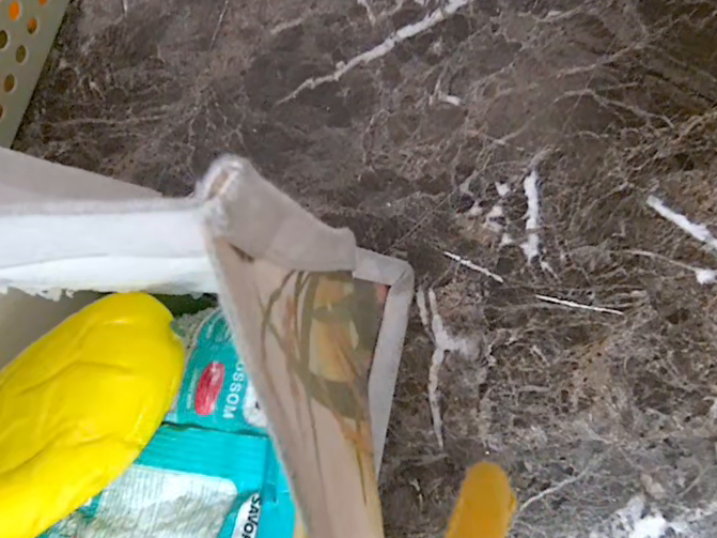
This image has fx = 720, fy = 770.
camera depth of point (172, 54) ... 0.379 metres.
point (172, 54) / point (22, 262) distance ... 0.252 metres.
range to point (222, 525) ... 0.228 metres.
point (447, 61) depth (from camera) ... 0.356 metres.
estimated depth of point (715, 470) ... 0.311 metres.
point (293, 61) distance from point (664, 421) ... 0.241 metres.
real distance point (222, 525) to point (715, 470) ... 0.218 metres.
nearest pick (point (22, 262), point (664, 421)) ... Point (22, 262).
